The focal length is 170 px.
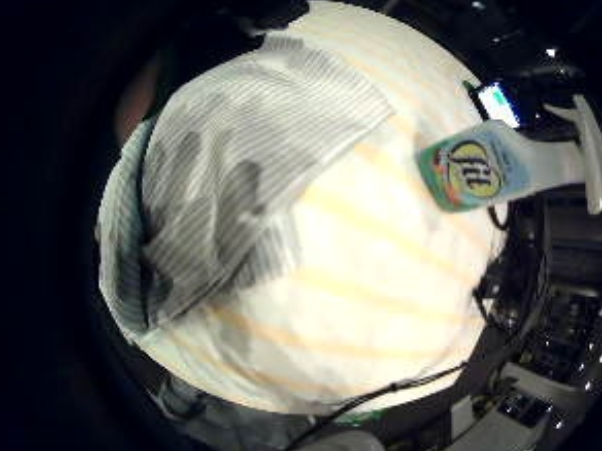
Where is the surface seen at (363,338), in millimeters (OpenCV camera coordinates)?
(57, 117, 138)

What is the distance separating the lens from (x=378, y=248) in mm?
146

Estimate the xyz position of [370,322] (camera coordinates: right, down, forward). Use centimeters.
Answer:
(6.4, 9.8, 14.0)

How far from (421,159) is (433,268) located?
0.428 feet

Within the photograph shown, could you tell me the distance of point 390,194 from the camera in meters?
0.15

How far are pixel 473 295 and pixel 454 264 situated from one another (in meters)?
0.09

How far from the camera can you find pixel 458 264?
15.4 centimetres

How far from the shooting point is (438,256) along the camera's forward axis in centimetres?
15.1

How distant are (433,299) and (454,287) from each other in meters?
0.05

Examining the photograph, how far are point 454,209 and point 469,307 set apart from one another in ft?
0.63

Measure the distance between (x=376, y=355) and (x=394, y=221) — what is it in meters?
0.15

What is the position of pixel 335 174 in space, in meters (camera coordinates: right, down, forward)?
(0.029, -0.046, 0.144)

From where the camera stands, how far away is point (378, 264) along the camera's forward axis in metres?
0.14

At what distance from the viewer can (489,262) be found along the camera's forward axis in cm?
16.1

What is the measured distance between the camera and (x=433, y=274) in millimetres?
150

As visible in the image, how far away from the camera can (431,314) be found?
0.15m

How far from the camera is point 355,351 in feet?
0.45

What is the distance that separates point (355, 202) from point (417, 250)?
0.288ft
